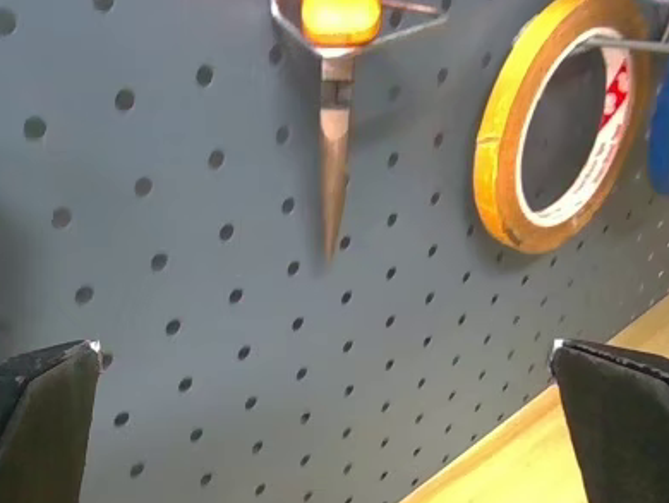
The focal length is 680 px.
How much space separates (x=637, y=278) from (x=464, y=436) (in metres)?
0.17

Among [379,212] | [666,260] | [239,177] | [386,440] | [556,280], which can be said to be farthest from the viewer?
[666,260]

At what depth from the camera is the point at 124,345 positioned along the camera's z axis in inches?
7.97

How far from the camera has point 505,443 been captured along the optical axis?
388 millimetres

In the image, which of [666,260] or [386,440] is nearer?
[386,440]

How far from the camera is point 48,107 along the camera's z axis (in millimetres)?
163

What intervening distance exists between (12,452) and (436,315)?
0.26 meters

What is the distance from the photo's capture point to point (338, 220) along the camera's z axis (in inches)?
9.29

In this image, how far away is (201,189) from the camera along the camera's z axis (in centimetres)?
20.2

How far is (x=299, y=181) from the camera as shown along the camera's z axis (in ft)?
0.74

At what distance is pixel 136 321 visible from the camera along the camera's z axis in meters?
0.20

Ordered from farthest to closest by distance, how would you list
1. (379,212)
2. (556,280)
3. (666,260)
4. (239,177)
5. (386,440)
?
(666,260) > (556,280) > (386,440) > (379,212) > (239,177)

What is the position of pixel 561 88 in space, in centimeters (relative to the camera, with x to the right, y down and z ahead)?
(9.5, -6.8, 30.0)

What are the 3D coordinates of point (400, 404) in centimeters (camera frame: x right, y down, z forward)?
(3.1, 7.2, 32.1)

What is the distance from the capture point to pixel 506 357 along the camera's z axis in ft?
1.23

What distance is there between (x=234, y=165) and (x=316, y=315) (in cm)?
7.4

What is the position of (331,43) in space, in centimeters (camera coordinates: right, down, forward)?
(-0.1, -5.2, 17.6)

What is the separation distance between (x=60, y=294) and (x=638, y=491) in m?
0.15

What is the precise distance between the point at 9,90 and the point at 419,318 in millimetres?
199

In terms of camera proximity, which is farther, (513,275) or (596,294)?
(596,294)

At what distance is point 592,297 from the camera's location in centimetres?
42.3

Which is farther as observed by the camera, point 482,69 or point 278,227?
point 482,69

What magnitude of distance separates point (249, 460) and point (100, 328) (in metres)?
0.10
